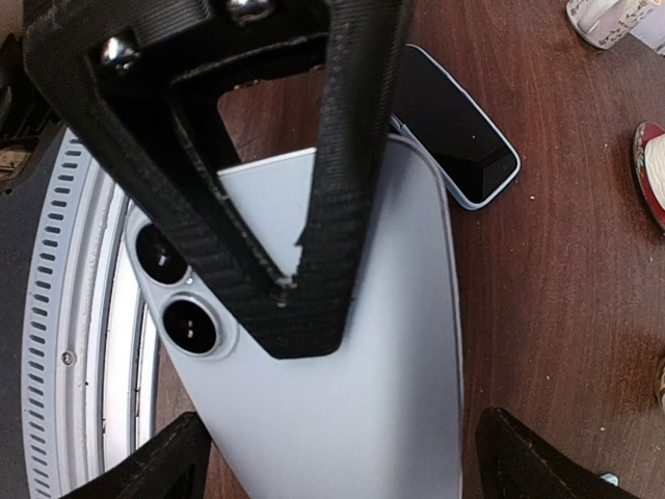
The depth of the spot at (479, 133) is 10.6 inches.
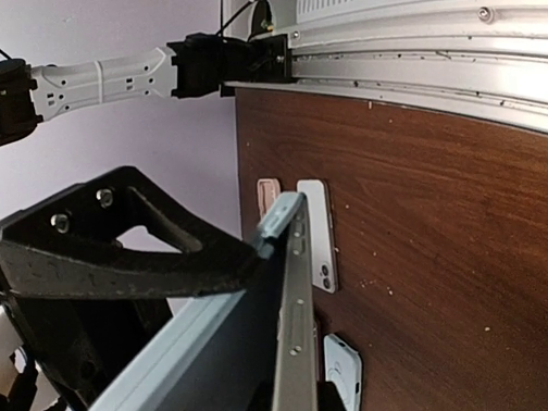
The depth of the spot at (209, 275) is 3.7 inches.
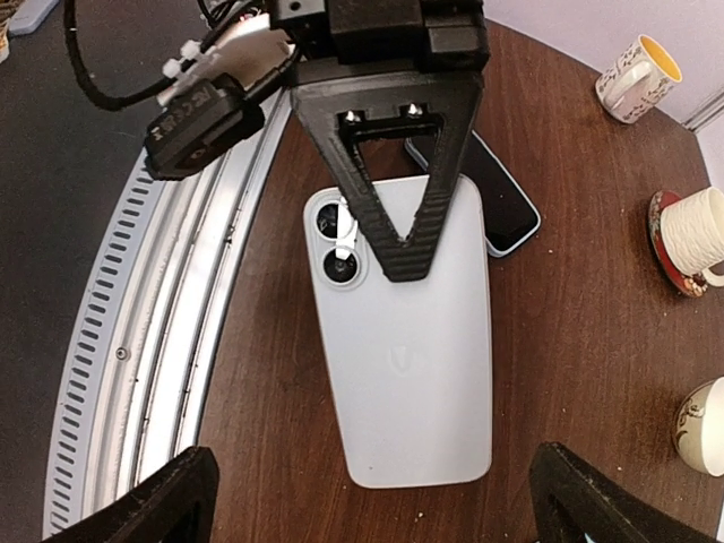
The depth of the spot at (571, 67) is 19.0 inches.
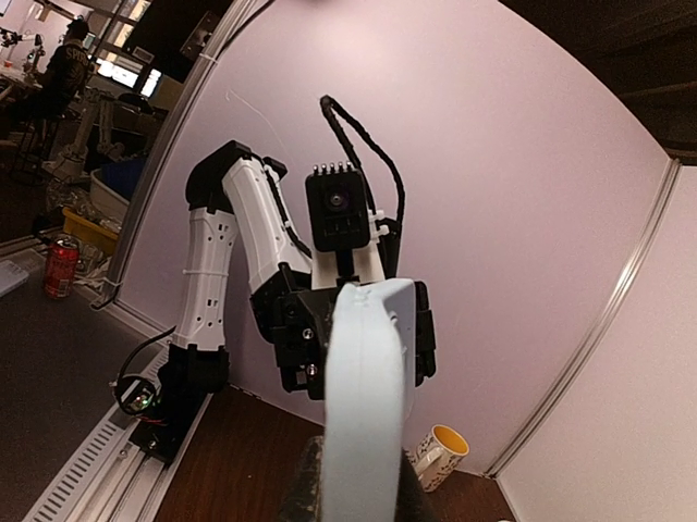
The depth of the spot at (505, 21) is 23.4 inches.
